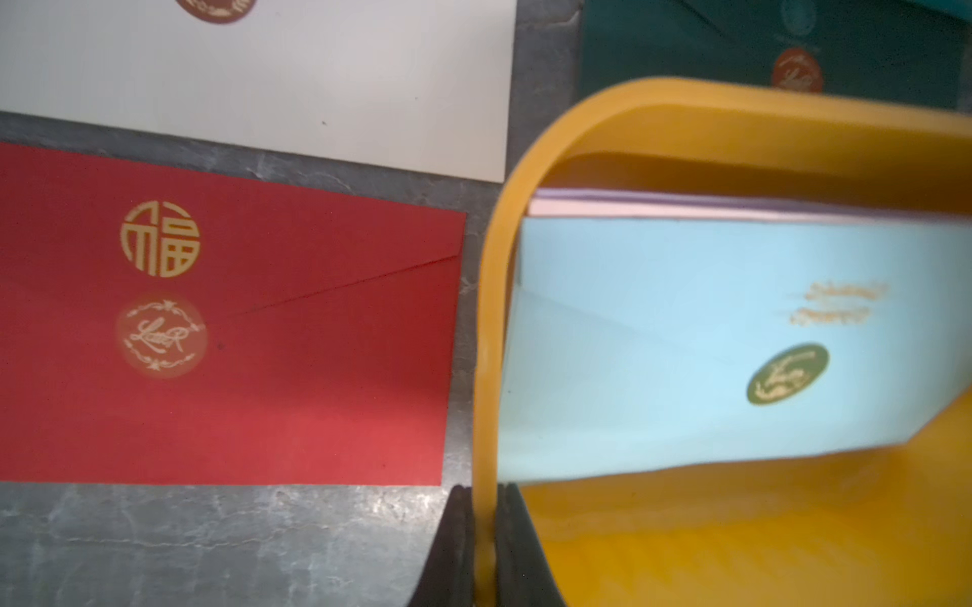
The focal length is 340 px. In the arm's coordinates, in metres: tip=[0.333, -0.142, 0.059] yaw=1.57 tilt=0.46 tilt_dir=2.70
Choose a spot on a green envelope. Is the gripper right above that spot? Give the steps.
Green envelope: pixel (876, 49)
Going straight down, the gripper lands at: (457, 423)
Gap right in the image ~ 0.213 m
Gap up in the image ~ 0.166 m
Image right, in the arm's axes = (cos(yaw), sin(yaw)) = (cos(1.57), sin(1.57)) = (0.001, 1.000)
Image up, in the arm's axes = (-sin(yaw), cos(yaw)) = (-1.000, 0.001)
Move = gap right * image right + gap up * image up = 0.213 * (0.001, 1.000) + 0.166 * (-1.000, 0.001) = (-0.166, 0.213) m
Target = tip + move = (0.333, -0.142) + (-0.166, 0.213) = (0.167, 0.071) m
Length of the move = sqrt((-0.166)**2 + 0.213**2) = 0.270 m
Lined up (within 0.02 m)? 0.270 >= 0.02, so no
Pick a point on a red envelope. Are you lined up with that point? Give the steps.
Red envelope: pixel (228, 321)
Going straight down, the gripper lands at: (457, 423)
Gap right in the image ~ -0.087 m
Gap up in the image ~ 0.044 m
Image right, in the arm's axes = (cos(yaw), sin(yaw)) = (cos(1.57), sin(1.57)) = (0.001, 1.000)
Image up, in the arm's axes = (-sin(yaw), cos(yaw)) = (-1.000, 0.001)
Move = gap right * image right + gap up * image up = -0.087 * (0.001, 1.000) + 0.044 * (-1.000, 0.001) = (-0.044, -0.087) m
Target = tip + move = (0.333, -0.142) + (-0.044, -0.087) = (0.289, -0.229) m
Length of the move = sqrt((-0.044)**2 + (-0.087)**2) = 0.097 m
Lined up (within 0.02 m)? 0.097 >= 0.02, so no
